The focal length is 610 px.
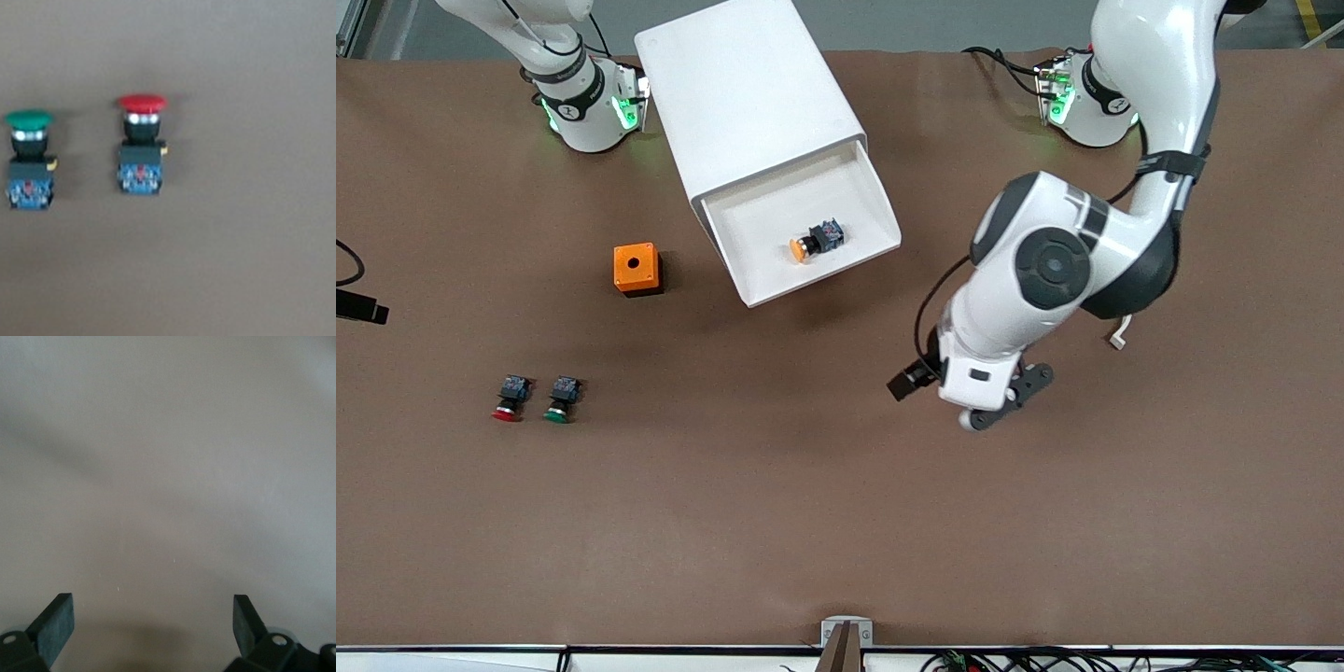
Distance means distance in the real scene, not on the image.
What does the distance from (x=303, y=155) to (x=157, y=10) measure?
0.565 ft

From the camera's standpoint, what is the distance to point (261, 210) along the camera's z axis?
535mm

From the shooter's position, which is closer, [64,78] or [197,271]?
[64,78]

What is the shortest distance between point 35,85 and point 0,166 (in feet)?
0.25

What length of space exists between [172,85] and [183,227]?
124mm

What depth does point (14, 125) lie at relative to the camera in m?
0.48

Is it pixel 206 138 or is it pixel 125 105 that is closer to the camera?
pixel 125 105

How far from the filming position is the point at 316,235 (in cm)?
54.2

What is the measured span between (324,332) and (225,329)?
0.09 m

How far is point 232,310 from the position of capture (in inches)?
21.85

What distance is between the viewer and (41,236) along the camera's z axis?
21.02 inches

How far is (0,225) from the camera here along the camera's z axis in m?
0.53

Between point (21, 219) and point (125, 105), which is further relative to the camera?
point (21, 219)

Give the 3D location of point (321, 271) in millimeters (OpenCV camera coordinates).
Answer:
(139, 94, 550)

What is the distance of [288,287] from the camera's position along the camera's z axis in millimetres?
552

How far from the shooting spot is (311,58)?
0.51 metres

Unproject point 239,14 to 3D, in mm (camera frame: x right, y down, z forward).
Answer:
(57, -121, 499)

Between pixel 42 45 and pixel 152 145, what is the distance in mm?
120

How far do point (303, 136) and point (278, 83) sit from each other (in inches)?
1.98

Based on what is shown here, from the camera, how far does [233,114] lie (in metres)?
0.52

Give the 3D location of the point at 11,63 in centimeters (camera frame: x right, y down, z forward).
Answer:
(-12.8, -8.5, 50.1)
